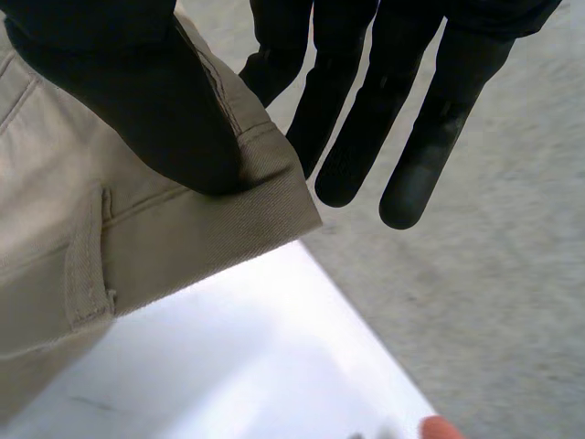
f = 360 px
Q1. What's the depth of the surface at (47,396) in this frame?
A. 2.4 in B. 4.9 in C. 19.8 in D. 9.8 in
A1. D

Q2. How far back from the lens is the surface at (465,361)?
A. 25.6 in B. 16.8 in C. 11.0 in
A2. A

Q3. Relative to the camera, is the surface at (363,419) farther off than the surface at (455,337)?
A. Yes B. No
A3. B

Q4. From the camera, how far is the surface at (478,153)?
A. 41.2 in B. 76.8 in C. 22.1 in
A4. C

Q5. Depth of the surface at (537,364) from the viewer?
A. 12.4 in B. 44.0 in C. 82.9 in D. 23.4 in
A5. D

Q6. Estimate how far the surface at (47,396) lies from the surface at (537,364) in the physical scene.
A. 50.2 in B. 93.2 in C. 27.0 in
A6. C

